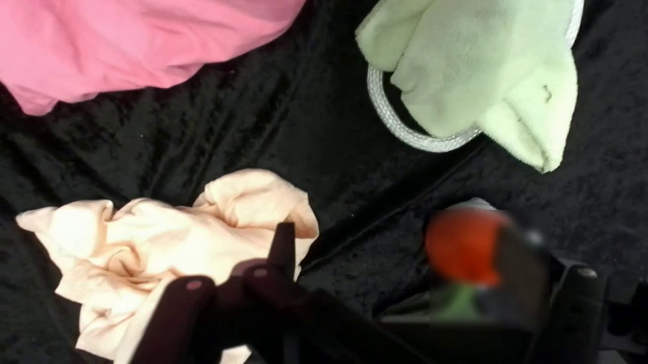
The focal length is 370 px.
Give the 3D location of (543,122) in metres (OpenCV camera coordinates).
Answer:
(0.155, -0.044, 0.265)

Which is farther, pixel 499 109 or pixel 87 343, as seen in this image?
pixel 87 343

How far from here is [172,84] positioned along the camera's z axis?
0.303 metres

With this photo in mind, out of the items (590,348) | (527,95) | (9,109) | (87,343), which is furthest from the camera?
(87,343)

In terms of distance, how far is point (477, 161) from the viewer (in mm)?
353

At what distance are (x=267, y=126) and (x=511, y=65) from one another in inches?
7.74

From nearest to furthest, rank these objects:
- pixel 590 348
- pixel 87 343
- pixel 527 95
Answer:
pixel 590 348 < pixel 527 95 < pixel 87 343

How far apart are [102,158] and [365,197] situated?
24.4 cm

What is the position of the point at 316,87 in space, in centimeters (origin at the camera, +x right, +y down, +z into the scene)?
(-0.9, -8.4, 32.2)

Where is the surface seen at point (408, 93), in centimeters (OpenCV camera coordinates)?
(6.7, -7.3, 29.9)

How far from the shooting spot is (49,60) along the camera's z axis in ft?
0.872

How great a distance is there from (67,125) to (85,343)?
20.2 cm

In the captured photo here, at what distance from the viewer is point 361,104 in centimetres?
32.9

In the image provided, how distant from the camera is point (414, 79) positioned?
287 mm

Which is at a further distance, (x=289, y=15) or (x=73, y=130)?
(x=73, y=130)

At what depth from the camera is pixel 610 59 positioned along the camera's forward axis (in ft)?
1.069

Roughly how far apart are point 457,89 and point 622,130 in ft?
0.656

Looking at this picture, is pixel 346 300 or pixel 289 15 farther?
pixel 346 300

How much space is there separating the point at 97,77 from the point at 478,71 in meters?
0.278

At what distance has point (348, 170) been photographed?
350mm

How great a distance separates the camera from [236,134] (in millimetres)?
332

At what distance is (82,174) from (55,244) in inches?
2.73

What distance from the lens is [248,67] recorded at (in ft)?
1.028
